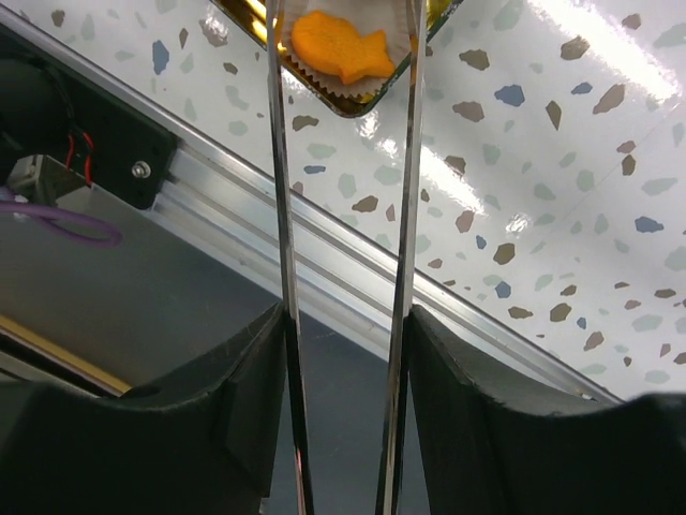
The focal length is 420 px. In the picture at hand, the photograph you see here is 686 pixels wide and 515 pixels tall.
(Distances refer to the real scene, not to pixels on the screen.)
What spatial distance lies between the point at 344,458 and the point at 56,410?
1.512 ft

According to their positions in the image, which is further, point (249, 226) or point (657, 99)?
point (249, 226)

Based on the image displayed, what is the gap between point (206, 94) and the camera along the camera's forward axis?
296 millimetres

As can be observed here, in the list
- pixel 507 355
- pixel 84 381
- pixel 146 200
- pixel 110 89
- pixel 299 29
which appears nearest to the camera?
pixel 299 29

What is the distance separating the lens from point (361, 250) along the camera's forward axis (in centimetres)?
33.4

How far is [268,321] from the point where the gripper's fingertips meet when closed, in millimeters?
34

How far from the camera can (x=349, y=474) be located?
0.463 metres

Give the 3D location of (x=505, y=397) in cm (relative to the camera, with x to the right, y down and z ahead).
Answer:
(2.5, 2.2, 6.8)

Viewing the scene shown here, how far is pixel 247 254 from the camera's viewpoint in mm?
350

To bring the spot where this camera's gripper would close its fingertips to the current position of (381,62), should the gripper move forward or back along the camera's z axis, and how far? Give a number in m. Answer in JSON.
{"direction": "forward", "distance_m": 0.093}

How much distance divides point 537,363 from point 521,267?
9.5cm

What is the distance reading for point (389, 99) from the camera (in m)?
0.279

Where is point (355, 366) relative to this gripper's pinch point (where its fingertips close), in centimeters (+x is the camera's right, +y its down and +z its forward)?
(0.5, 7.6, 23.9)

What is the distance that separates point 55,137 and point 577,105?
352 mm

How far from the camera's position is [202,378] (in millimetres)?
82

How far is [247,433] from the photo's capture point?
0.292 ft

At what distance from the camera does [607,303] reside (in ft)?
1.064

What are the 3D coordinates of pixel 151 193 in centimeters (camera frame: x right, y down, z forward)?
(-15.6, -5.5, 32.7)

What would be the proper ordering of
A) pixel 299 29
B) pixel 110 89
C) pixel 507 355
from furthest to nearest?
pixel 507 355 > pixel 110 89 > pixel 299 29

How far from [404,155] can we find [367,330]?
155 millimetres

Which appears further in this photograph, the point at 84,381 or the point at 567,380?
the point at 84,381

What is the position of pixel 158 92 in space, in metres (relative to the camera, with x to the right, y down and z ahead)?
(-0.139, -0.123, 0.300)

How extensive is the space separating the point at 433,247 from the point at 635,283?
0.502ft

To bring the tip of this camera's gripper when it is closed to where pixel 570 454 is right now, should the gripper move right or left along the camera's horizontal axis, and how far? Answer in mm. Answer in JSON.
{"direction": "right", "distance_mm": 25}

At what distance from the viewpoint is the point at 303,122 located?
0.294m

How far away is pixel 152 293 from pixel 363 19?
0.292m
